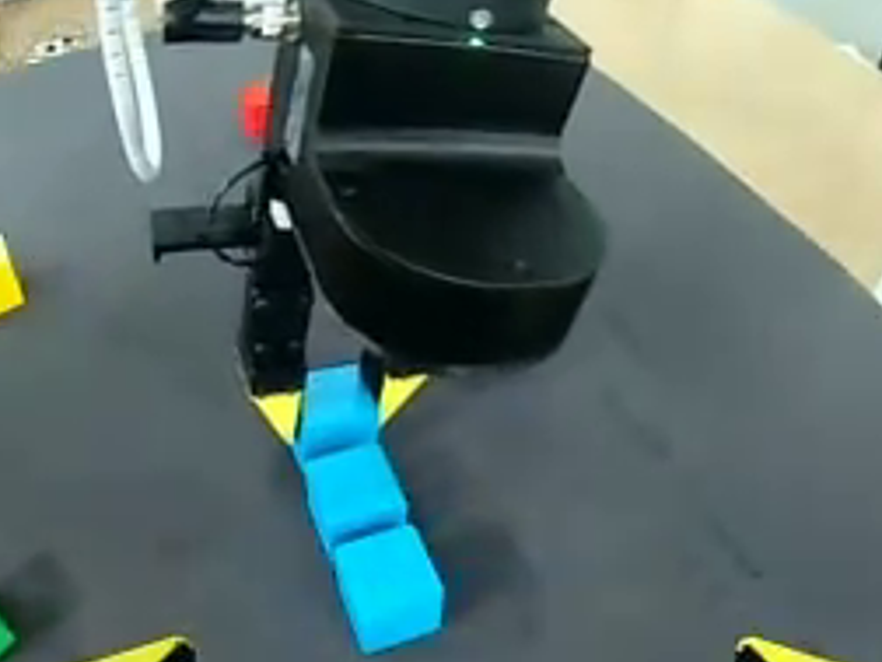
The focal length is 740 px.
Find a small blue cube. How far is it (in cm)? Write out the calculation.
Location: (386, 576)
Edges: (343, 604), (436, 573)
Span in pixels = √((436 - 343)² + (604 - 573)²) = 98 px
Actual span ≈ 3.2 cm
Depth = focal length × actual span / span in pixels = 740 × 3.2 / 98 = 24.2 cm
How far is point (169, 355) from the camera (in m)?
0.333
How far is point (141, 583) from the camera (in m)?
0.254
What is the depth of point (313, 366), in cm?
33.9
